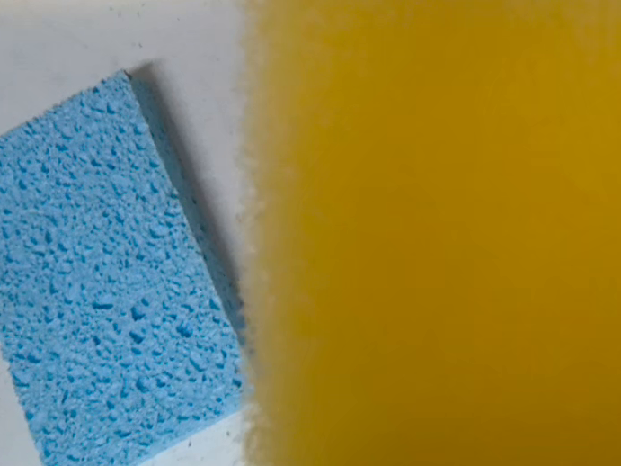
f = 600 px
Estimate depth: the spot at pixel (13,307). Measure in millimeters.
254
the depth at the spot at pixel (239,437)? Measure in millimeters.
232
Can you tell how far the spot at pixel (112,338) is from the camera? Measure in millimeters.
239
How far away does the spot at pixel (102,446) sit from the point where this was shot? Measure in millimeters.
234
From the camera, how far is the spot at pixel (143,360)? Measure in millimeters.
234
Work out how far the spot at pixel (196,215) is from the camera's viewpoint. Measure in millimeters.
242
How far away does the spot at pixel (233,395) sit from the point where this was shot? Measure in millimeters.
220
